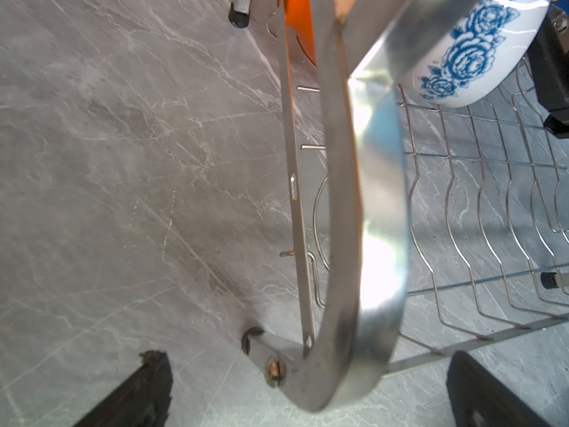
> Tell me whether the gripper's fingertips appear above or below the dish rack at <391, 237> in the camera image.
below
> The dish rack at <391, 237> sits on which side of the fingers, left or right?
right
